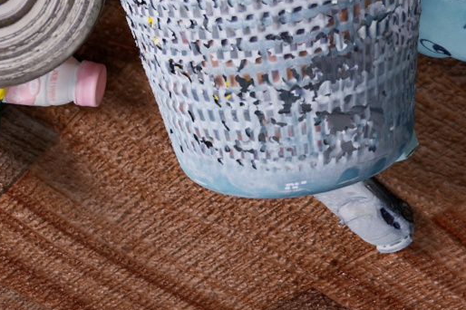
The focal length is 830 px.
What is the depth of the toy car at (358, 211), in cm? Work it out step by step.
Opposite edges: (335, 189), (408, 245)
Actual span ≈ 8.9 cm
Span in the image = √((408 − 335)² + (245 − 189)²) = 92 px
Depth = focal length × actual span / span in the image = 830 × 8.9 / 92 = 80.3 cm
